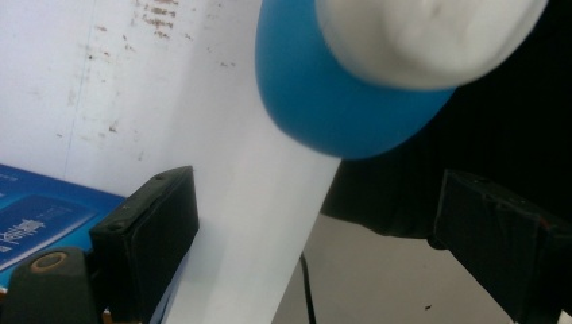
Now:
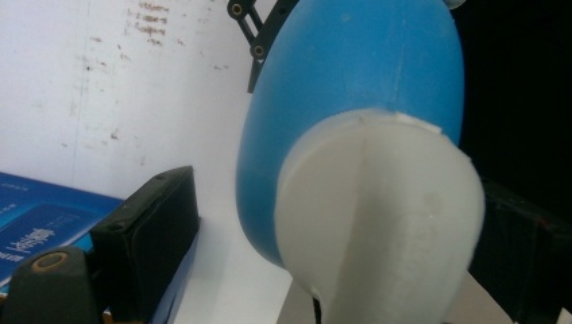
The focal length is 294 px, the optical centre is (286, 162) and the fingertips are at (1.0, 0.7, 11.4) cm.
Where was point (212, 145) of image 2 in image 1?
[213, 143]
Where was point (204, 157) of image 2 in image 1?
[203, 155]
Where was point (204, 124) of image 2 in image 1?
[206, 122]
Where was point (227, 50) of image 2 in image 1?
[234, 48]
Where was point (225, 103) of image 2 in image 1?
[230, 101]
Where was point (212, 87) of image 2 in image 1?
[217, 83]
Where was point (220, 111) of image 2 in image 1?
[224, 109]
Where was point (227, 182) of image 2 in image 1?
[224, 182]
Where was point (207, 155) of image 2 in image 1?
[206, 154]
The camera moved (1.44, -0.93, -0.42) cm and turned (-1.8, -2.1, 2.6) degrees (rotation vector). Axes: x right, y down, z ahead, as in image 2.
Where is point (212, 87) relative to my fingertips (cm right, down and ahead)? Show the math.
In image 1: (217, 83)
Lens distortion: small
With the camera's turn undone = (217, 83) rotated by (1.8, 2.1, -2.6) degrees = (224, 77)
Shift in x = 224 - 212 = 12 px
Pixels from centre = 224 - 286 = -62 px
Depth = (focal length * move right - pixels from centre * move ahead) / shift = (294 * 1.44 - (-62) * (-0.42)) / 12 = (423.36 - 26.04) / 12 = 397.32 / 12 = 33.1 cm
Right of the camera = (x - centre x) * depth / focal length = (212 - 286) * 33.1 / 294 = -8.3 cm
Down from the camera = (y - centre y) * depth / focal length = (87 - 162) * 33.1 / 294 = -8.4 cm
Offset = (right, down, depth) - fingertips = (-8.3, -8.4, 33.1) - (1.0, 0.7, 11.4) = (-9.3, -9.1, 21.7) cm
Between the fingers? no
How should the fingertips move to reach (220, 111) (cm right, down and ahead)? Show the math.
In image 1: (224, 109)
Lens distortion: small
With the camera's turn undone = (224, 109) rotated by (1.8, 2.1, -2.6) degrees = (232, 102)
Shift in x = 232 - 220 = 12 px
Pixels from centre = 232 - 286 = -54 px
Depth = (focal length * move right - pixels from centre * move ahead) / shift = (294 * 1.44 - (-54) * (-0.42)) / 12 = (423.36 - 22.68) / 12 = 400.68 / 12 = 33.4 cm
Right of the camera = (x - centre x) * depth / focal length = (220 - 286) * 33.4 / 294 = -7.5 cm
Down from the camera = (y - centre y) * depth / focal length = (111 - 162) * 33.4 / 294 = -5.8 cm
Offset = (right, down, depth) - fingertips = (-7.5, -5.8, 33.4) - (1.0, 0.7, 11.4) = (-8.5, -6.5, 22.0) cm
Between the fingers? no
